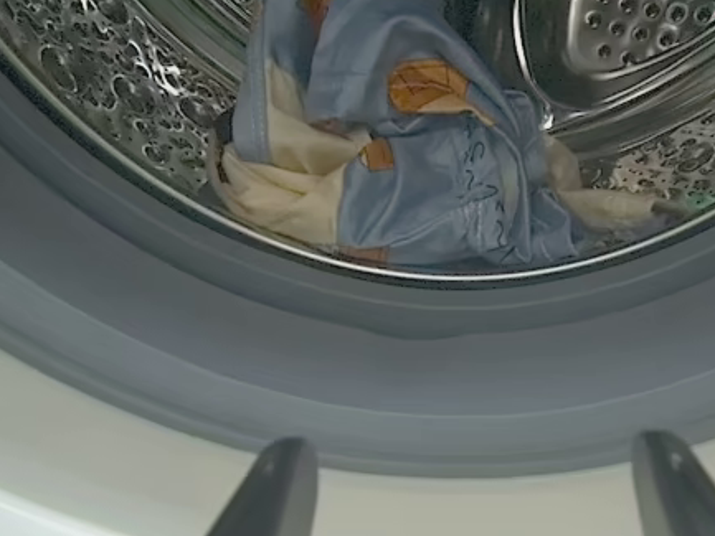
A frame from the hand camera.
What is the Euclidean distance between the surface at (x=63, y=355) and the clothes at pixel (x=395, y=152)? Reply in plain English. Estimated: 12.0 cm.
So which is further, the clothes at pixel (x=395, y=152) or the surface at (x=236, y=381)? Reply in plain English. The clothes at pixel (x=395, y=152) is further away.
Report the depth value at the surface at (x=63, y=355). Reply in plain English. Looks like 24.0 cm.
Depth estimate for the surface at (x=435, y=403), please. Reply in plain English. It's 23.2 cm away.
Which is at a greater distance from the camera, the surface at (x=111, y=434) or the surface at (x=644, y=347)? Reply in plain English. The surface at (x=111, y=434) is further.
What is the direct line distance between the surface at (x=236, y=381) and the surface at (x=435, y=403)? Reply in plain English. Somewhere around 5.7 cm.
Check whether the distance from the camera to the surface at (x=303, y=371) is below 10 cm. nope
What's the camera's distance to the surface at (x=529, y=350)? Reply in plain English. It's about 23.8 cm away.
